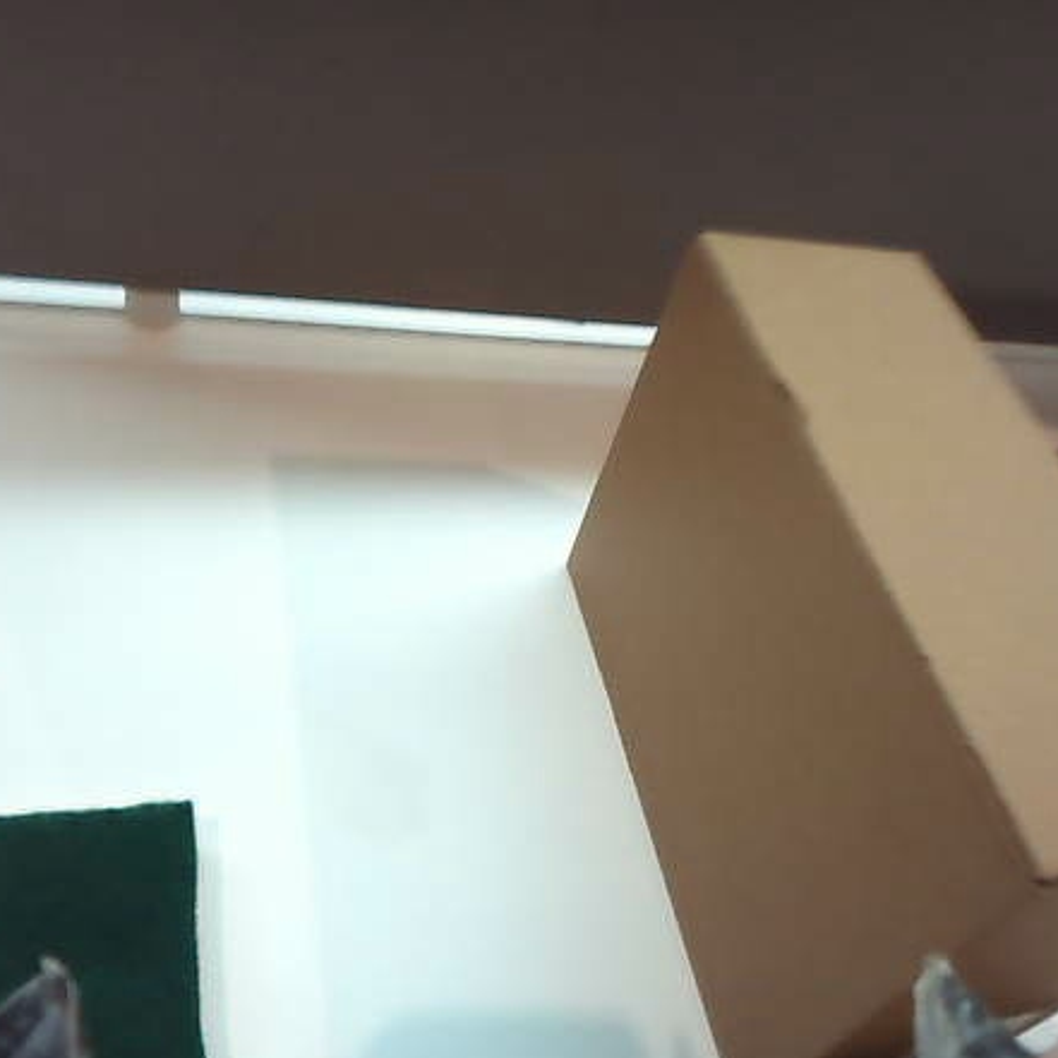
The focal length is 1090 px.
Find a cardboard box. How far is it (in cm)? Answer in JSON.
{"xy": [922, 725], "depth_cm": 25.6}
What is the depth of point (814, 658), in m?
0.296
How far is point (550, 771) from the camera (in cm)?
41.3
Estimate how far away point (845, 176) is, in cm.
55.3
